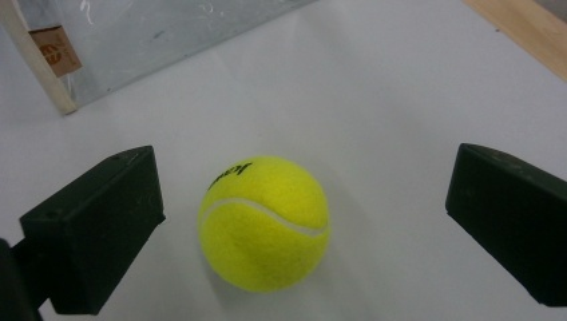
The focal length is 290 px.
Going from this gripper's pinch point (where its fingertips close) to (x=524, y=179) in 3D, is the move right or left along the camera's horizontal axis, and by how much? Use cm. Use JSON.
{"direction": "right", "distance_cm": 4.7}

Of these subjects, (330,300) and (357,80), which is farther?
(357,80)

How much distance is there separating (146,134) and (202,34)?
101mm

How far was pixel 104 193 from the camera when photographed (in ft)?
0.211

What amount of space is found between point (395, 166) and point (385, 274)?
0.073 metres

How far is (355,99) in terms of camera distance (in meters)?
0.224

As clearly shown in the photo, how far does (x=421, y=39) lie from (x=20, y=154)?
32.1cm

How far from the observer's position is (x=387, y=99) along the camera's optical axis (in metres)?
0.225

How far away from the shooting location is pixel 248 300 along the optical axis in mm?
165

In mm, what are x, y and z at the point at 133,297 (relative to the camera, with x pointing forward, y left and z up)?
(163, 85, -78)

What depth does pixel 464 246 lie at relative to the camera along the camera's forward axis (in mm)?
182

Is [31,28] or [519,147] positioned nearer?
[31,28]

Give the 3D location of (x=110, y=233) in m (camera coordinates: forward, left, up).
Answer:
(0.066, 0.039, -0.017)

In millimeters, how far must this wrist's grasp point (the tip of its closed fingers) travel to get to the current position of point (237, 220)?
36

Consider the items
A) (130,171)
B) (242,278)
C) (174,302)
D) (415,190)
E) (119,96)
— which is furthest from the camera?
(119,96)

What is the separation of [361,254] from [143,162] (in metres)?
0.143

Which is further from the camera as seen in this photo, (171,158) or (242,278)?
(171,158)

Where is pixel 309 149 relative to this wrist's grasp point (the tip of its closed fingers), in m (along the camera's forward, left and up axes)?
(0.094, -0.010, 0.014)

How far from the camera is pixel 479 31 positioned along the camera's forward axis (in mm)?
257

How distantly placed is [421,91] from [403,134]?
4.5cm

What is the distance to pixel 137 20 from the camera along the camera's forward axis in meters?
0.250

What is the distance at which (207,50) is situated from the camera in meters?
0.240

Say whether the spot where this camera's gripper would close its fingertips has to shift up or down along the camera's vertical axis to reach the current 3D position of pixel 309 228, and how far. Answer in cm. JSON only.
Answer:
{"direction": "down", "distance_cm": 2.3}

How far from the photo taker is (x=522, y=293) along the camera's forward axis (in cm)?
17.2

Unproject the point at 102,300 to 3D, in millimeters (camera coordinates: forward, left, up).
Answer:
(63, 39, -31)

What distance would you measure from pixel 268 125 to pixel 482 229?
15.6cm

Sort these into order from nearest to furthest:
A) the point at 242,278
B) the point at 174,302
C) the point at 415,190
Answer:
the point at 242,278, the point at 174,302, the point at 415,190
